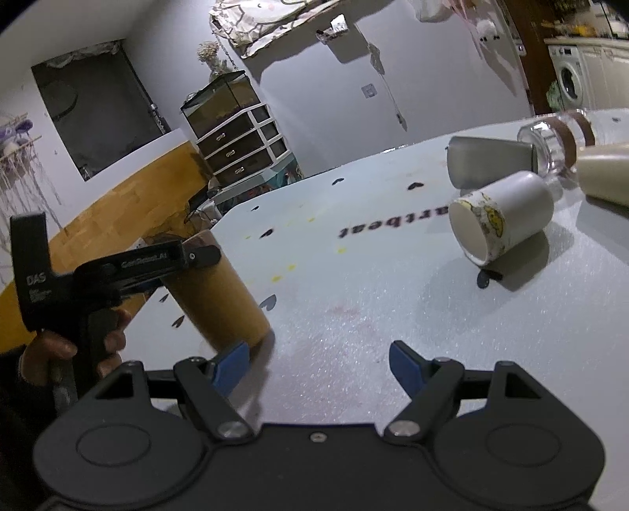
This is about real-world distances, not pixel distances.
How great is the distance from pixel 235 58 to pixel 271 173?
2.047 feet

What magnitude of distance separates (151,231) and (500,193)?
1.365 meters

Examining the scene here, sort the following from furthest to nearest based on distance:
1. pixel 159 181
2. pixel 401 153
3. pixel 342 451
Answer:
pixel 159 181 > pixel 401 153 > pixel 342 451

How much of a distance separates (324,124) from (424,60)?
0.537 meters

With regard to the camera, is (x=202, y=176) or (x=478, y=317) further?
(x=202, y=176)

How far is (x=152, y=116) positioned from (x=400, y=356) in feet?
5.896

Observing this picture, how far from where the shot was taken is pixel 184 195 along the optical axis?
1.380m

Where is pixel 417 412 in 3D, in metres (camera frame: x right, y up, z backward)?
(0.023, -0.034, -0.063)

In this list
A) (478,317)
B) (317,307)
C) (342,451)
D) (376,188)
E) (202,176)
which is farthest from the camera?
(202,176)

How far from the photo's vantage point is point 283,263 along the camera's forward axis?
42.3 centimetres

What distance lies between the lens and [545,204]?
20.1cm

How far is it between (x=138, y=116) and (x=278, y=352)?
164.6cm

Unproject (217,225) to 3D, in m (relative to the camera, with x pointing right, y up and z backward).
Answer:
(-0.300, 0.137, -0.804)

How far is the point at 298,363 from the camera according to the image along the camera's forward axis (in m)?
0.255

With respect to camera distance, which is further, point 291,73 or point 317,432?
point 291,73

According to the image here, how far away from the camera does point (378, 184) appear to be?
1.629 feet

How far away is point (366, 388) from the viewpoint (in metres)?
0.203

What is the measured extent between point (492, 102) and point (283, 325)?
3.881 feet

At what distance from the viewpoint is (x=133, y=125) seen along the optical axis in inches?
46.69

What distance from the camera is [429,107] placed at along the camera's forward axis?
0.997 meters

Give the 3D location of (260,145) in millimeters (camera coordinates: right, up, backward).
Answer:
(-255, 537, -1132)

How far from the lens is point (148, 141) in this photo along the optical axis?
127.0 centimetres
